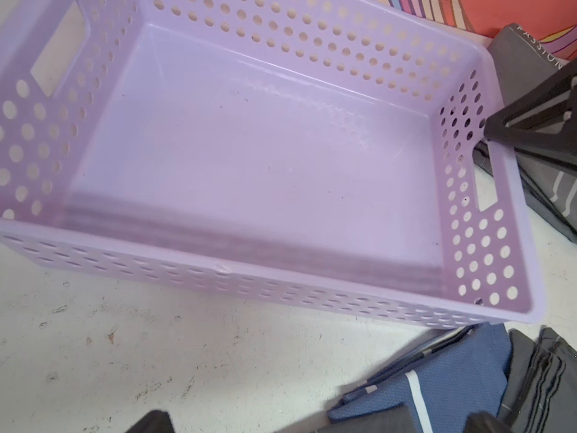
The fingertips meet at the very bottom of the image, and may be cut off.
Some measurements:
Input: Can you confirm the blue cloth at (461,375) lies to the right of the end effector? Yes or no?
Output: Yes.
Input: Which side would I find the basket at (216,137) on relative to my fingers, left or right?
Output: left
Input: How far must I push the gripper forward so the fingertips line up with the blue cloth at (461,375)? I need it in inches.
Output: 4.6
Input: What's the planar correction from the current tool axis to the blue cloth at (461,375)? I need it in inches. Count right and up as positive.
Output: [4.6, -4.1]
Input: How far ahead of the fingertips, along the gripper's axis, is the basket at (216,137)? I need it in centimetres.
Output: 22.2
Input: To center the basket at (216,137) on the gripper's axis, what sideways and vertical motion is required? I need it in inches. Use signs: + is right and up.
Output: [-3.4, 2.0]
